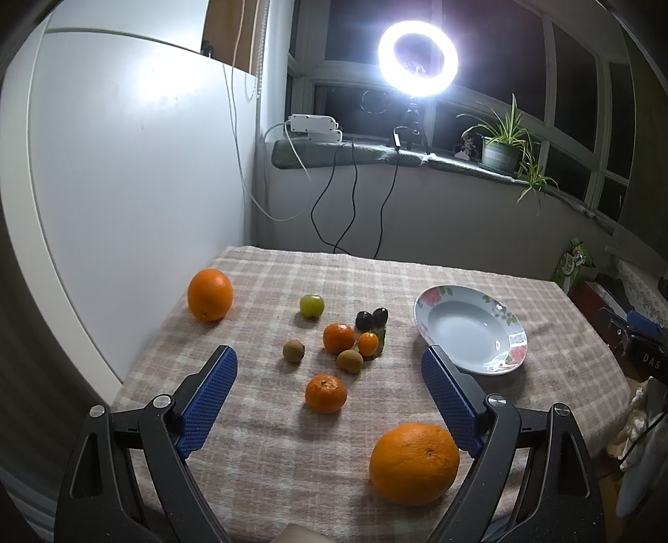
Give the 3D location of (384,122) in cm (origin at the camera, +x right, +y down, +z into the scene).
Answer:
(31.4, -88.2, 124.1)

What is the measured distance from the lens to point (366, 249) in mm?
772

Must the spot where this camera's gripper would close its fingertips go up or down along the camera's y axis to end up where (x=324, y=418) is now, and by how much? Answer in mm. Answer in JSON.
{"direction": "down", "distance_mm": 100}

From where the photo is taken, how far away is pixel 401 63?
1.861ft

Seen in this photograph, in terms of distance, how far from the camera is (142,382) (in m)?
0.218

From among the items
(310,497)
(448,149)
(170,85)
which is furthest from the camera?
(448,149)

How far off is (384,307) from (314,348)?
13.0 cm

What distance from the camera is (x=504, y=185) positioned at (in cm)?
62.5

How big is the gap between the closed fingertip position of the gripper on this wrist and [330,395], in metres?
0.112

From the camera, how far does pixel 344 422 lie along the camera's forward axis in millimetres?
218

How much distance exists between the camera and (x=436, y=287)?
367mm

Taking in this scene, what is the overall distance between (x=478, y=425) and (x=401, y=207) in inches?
27.60

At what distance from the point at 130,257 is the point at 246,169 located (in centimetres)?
43.6

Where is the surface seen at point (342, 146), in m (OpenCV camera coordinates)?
(0.034, -0.351, 0.623)

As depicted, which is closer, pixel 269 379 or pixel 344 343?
pixel 269 379

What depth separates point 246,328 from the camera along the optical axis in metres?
0.316

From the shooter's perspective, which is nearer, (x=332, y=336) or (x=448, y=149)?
(x=332, y=336)

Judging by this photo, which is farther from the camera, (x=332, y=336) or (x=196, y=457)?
(x=332, y=336)

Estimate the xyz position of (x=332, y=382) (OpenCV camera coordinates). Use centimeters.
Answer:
(0.3, 9.8, 22.7)

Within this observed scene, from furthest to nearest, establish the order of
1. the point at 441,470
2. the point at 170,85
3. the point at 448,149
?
the point at 448,149, the point at 170,85, the point at 441,470

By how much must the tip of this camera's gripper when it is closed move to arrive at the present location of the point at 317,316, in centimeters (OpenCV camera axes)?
(-1.6, 1.7, 21.0)

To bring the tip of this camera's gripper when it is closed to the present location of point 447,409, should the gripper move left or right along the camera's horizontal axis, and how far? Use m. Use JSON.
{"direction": "right", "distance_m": 0.045}

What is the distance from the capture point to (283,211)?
727 millimetres

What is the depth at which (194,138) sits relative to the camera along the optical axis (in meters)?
0.344

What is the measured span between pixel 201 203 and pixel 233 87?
0.279m

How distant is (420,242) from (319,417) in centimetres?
65.1

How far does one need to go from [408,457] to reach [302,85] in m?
1.488
